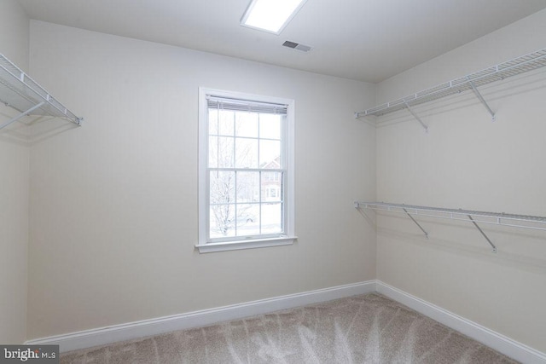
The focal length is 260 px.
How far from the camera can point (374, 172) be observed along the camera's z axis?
327 cm

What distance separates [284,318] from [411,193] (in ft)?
6.05

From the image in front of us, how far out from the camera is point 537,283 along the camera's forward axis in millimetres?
1875

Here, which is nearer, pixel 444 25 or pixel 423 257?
pixel 444 25

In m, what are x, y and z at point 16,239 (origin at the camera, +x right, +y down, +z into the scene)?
(-1.79, 0.41, 1.83)

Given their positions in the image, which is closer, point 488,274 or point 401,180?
point 488,274

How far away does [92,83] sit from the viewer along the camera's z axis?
2137 millimetres

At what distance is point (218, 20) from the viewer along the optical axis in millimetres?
1991

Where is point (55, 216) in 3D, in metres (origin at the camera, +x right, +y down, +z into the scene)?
(-1.70, 0.27, 2.04)

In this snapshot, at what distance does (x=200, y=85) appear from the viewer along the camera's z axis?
96.8 inches

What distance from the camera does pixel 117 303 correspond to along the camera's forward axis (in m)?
2.19

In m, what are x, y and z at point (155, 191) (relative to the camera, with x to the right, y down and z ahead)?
(-1.04, 0.08, 2.32)

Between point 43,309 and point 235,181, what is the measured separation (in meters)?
1.81

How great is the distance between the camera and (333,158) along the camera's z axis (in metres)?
3.04

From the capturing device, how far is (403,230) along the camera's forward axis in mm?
2898

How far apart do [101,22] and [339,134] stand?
245 cm

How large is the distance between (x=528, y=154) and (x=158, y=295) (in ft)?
10.3

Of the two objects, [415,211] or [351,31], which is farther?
[415,211]

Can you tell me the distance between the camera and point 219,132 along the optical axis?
8.51ft

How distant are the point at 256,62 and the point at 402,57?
4.73ft

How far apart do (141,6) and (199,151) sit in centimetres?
115
